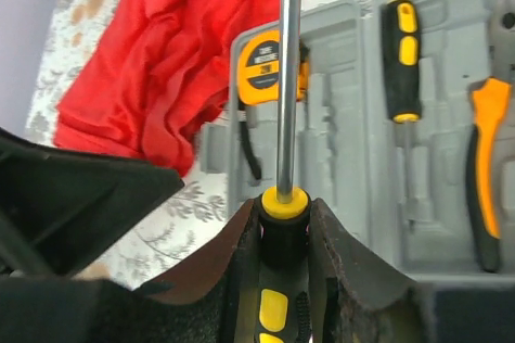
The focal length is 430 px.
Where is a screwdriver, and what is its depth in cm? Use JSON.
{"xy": [399, 16], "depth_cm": 27.8}
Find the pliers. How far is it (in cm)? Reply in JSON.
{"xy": [513, 37], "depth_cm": 24.3}
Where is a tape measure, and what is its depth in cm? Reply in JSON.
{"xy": [257, 64], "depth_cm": 34.2}
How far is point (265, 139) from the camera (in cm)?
34.6
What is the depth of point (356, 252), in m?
0.095
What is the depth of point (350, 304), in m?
0.064
